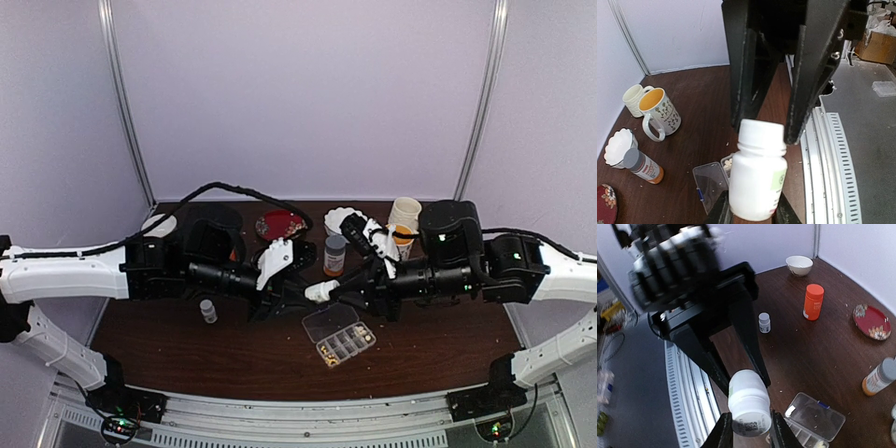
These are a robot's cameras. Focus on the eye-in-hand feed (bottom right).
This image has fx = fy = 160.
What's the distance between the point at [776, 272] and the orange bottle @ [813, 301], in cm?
32.7 cm
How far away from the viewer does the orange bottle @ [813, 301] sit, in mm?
418 mm
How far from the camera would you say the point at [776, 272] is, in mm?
679 mm
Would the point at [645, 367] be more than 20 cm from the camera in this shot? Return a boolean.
true
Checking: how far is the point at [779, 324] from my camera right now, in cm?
49.0 cm
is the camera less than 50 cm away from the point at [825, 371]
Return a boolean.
true
